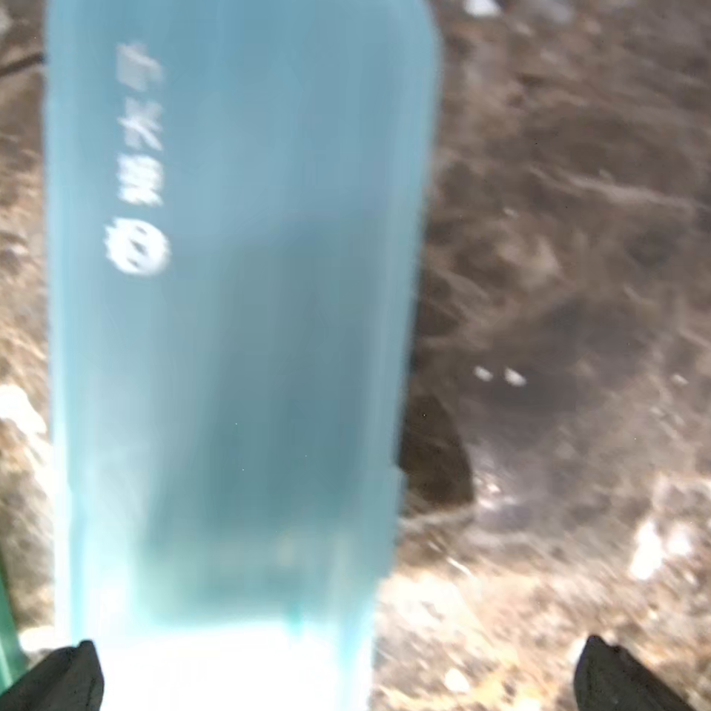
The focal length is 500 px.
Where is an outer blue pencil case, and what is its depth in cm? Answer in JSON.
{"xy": [242, 52], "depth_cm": 10.9}
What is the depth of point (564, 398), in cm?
12.6
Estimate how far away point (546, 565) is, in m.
0.135
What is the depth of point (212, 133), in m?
0.112
